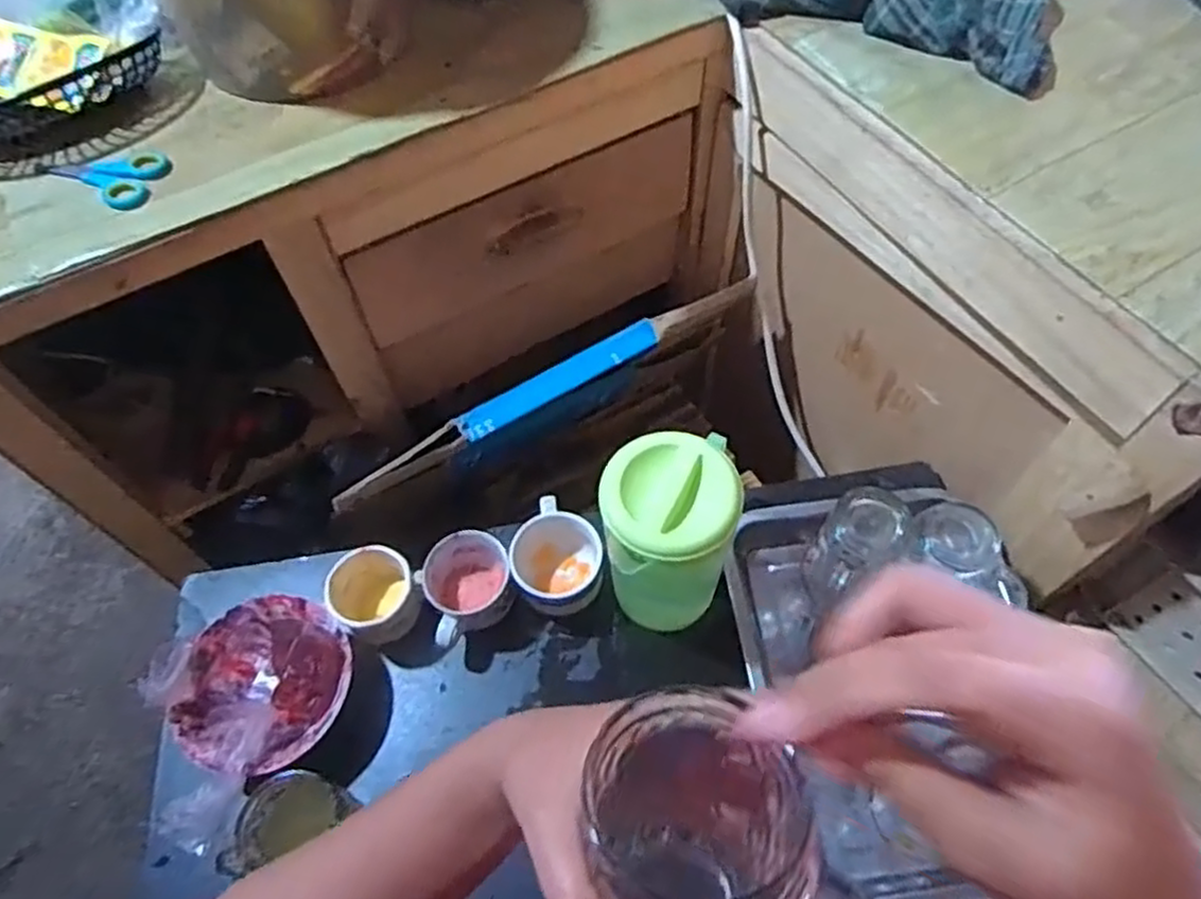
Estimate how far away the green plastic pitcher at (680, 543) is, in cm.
66.2
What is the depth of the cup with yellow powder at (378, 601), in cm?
72.1
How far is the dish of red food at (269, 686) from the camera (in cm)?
68.8
